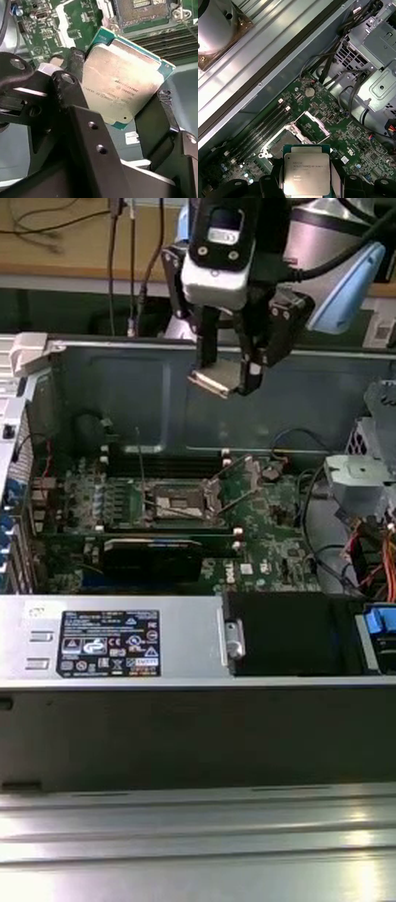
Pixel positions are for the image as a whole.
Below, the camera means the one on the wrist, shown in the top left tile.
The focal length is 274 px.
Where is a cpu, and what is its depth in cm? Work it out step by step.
Position in the image: (122, 88)
Opposite edges: (84, 62), (149, 99)
Apparent size = sqrt((149 - 84)^2 + (99 - 62)^2) = 75 px
Real size: about 4.2 cm
Distance = focal length * real size / apparent size = 274 * 4.2 / 75 = 15.3 cm
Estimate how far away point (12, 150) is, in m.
0.295
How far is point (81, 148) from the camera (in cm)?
7.7
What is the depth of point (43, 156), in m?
0.098
